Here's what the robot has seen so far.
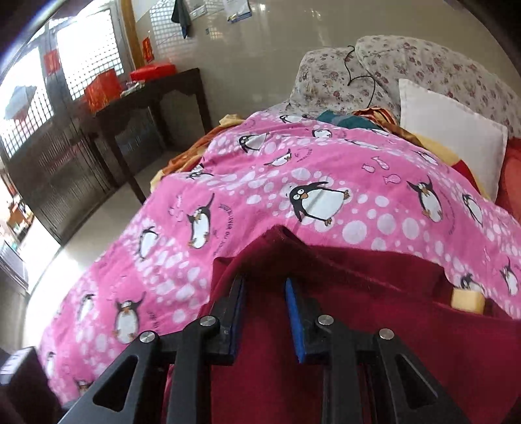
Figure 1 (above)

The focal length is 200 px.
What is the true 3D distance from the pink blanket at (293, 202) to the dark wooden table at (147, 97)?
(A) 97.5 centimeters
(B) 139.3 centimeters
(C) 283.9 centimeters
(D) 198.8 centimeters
(B) 139.3 centimeters

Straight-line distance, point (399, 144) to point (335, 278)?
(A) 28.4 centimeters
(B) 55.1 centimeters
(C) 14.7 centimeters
(A) 28.4 centimeters

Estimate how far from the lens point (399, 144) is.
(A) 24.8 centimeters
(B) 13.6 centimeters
(A) 24.8 centimeters

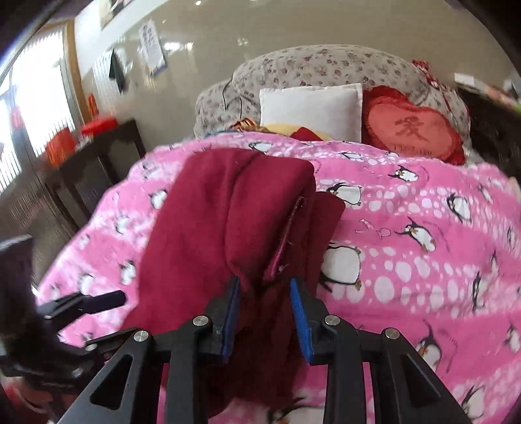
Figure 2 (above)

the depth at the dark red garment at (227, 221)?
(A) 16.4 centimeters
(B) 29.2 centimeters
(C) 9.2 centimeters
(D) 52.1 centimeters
(A) 16.4 centimeters

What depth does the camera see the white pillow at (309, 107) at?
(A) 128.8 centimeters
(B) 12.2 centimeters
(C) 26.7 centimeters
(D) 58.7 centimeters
(D) 58.7 centimeters

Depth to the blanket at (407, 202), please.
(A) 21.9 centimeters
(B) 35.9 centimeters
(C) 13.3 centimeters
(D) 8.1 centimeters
(A) 21.9 centimeters

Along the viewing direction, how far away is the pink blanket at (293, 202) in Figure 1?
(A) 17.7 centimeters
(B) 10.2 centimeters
(A) 17.7 centimeters

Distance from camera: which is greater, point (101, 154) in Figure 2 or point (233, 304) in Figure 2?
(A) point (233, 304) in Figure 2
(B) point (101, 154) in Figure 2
(B) point (101, 154) in Figure 2

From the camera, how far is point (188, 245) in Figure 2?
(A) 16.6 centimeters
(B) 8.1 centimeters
(A) 16.6 centimeters

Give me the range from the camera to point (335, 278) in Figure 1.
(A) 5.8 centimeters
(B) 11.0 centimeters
(B) 11.0 centimeters

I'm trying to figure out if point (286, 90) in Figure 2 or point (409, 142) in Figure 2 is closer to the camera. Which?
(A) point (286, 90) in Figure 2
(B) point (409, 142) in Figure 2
(B) point (409, 142) in Figure 2

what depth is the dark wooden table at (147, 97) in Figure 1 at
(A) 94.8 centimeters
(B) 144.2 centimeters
(A) 94.8 centimeters

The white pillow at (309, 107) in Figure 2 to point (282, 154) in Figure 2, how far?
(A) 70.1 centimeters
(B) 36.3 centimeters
(B) 36.3 centimeters

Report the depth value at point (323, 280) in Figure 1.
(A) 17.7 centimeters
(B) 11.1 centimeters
(B) 11.1 centimeters

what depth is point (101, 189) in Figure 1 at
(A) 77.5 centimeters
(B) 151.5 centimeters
(B) 151.5 centimeters

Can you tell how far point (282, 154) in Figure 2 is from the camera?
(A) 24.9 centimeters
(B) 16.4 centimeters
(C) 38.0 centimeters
(C) 38.0 centimeters

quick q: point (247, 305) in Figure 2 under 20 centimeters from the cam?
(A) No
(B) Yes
(B) Yes

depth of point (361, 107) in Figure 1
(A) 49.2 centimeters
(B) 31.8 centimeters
(A) 49.2 centimeters

